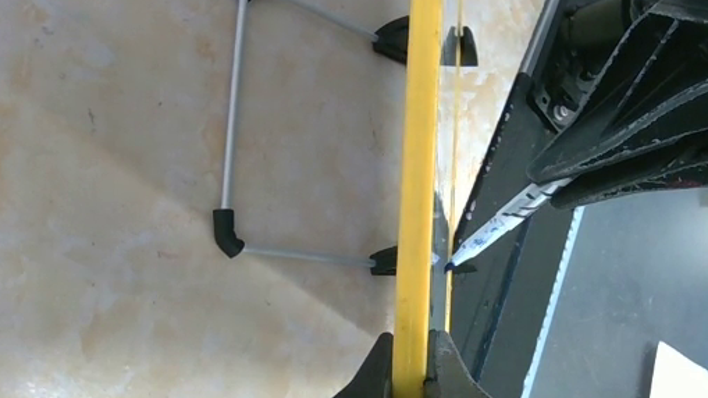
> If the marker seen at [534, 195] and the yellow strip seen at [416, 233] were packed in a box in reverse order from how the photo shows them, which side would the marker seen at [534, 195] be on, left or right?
left
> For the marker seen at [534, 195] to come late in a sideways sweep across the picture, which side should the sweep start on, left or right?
left
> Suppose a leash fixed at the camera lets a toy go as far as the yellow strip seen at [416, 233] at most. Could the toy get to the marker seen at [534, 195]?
no
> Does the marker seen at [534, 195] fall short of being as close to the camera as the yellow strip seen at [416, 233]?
yes
